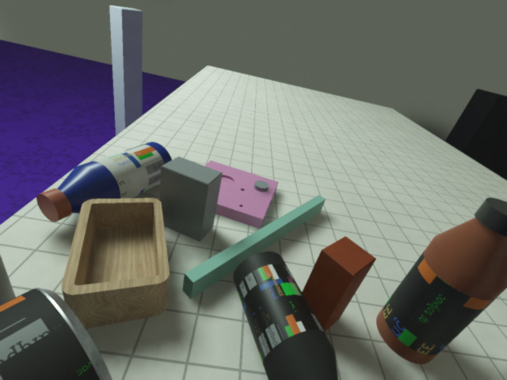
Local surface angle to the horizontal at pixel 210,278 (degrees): 90
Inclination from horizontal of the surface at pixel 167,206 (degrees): 90
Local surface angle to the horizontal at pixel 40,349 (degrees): 16
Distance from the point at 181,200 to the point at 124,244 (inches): 3
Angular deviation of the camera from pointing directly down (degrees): 59
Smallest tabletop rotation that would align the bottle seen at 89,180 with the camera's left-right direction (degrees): 64
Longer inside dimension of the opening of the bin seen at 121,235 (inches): 4
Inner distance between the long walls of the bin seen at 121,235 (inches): 2
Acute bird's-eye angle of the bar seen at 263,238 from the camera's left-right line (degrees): 48
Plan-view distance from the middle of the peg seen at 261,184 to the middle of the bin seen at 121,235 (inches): 8
